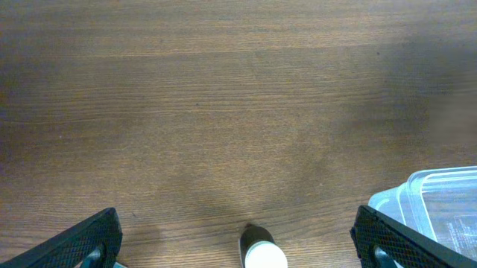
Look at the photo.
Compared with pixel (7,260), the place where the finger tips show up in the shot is higher.
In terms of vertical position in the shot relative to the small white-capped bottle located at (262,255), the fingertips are further up.
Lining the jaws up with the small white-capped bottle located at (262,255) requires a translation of 18 millimeters to the right and 85 millimeters down.
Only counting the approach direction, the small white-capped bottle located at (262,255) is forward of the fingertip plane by 49 millimeters.
